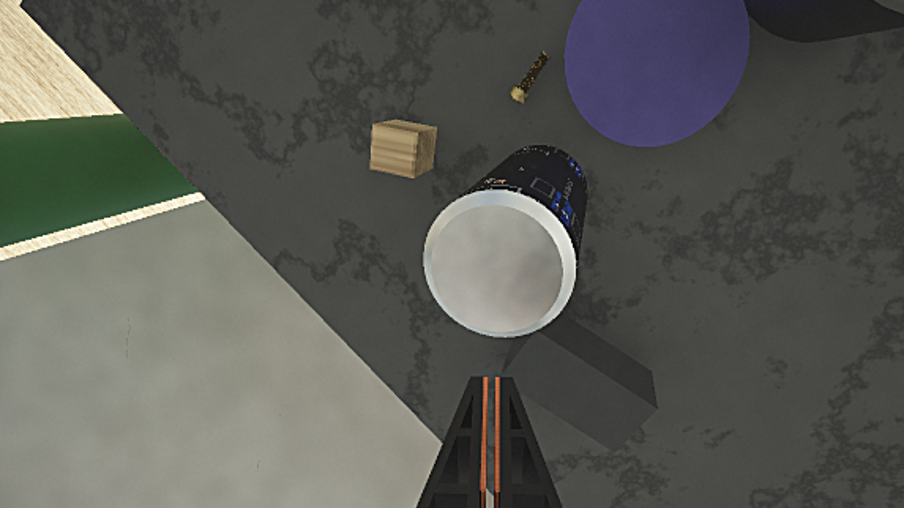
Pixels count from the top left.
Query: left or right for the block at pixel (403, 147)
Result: To reach the block at pixel (403, 147), the hand has to go left.
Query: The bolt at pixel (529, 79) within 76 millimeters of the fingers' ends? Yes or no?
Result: no
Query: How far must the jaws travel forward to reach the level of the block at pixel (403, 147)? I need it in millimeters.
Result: The along-axis distance from the fingertips to the block at pixel (403, 147) works out to 156 millimeters.
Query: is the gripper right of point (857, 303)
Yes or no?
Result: no
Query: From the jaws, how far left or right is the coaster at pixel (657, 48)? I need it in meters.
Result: To line the gripper up with the coaster at pixel (657, 48), it needs to move 0.079 meters right.
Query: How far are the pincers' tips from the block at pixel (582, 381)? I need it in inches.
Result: Measured from the fingertips, the block at pixel (582, 381) is 6.0 inches away.
